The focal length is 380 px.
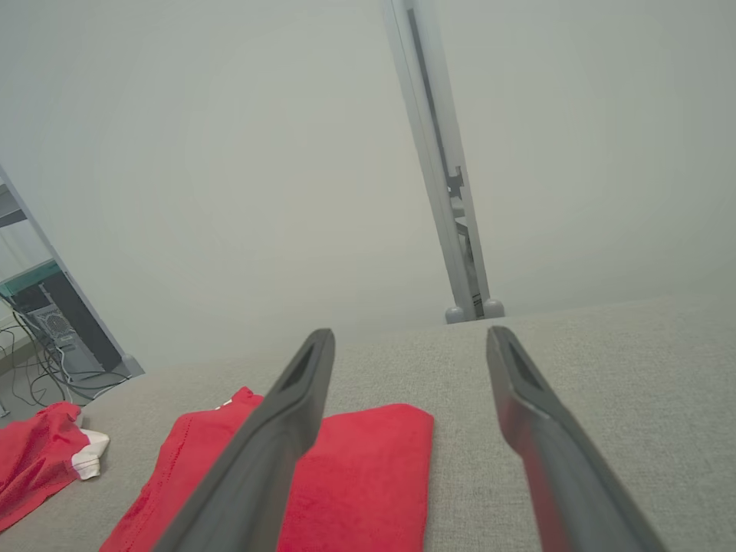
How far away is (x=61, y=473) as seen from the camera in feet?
1.210

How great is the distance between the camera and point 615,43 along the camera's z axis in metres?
0.496

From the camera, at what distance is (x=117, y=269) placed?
0.967m

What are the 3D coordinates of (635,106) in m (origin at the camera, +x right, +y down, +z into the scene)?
(0.379, -0.242, 0.514)

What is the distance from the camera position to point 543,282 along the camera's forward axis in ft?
2.173

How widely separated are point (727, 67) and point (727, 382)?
18.89 inches

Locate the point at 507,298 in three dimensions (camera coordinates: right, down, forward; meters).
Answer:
(0.266, 0.043, 0.698)

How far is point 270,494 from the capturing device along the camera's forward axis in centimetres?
6.5

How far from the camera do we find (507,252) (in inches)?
26.12

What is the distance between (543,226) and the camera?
62.3 cm

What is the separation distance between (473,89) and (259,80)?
0.353 m

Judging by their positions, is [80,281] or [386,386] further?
[80,281]

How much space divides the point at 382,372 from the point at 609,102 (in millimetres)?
501

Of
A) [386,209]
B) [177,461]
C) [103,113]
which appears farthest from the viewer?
[103,113]

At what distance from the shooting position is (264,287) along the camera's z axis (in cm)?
85.4

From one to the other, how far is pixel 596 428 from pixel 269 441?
0.779ft

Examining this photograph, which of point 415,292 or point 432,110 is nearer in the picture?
point 432,110

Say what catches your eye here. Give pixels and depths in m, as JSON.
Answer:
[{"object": "red garment", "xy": [367, 474], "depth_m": 0.228}]
